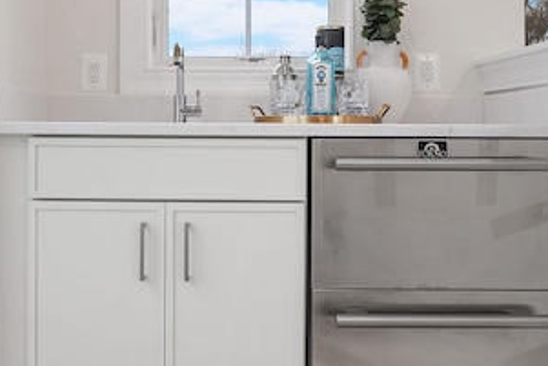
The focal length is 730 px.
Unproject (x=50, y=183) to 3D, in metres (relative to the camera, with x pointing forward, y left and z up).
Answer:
(1.71, 0.53, 0.00)

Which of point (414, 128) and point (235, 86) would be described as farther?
point (235, 86)

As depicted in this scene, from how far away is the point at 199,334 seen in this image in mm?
1749

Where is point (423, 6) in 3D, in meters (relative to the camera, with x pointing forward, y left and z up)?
(2.35, -0.48, 0.57)

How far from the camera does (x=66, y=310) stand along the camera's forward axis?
173 cm

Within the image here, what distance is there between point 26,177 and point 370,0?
1.18m

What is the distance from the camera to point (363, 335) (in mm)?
1751

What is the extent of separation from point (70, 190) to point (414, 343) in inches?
35.0

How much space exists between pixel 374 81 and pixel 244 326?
880 millimetres

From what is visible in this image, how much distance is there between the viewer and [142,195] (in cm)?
172

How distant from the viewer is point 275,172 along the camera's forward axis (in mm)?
1741

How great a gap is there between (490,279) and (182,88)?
3.37 feet

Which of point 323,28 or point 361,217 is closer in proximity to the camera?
point 361,217

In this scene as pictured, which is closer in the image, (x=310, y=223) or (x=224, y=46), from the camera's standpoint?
(x=310, y=223)

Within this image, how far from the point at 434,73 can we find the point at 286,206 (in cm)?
88

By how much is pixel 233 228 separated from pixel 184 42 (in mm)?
962

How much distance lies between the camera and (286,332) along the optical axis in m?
1.76

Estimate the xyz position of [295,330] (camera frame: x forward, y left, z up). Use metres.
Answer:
(1.76, -0.05, -0.35)

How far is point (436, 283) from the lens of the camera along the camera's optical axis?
1765 millimetres

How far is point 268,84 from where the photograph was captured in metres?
2.39

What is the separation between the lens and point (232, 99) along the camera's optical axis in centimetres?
237
